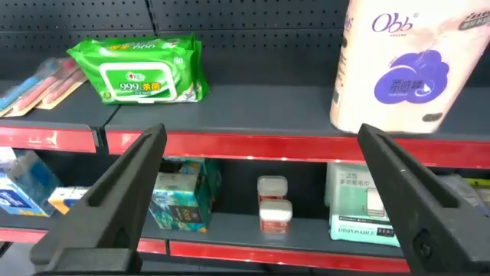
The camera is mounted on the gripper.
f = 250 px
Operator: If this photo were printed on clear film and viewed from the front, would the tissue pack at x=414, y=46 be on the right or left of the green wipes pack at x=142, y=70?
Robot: right
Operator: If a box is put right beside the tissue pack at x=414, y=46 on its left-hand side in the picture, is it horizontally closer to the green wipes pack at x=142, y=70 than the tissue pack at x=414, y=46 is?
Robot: yes
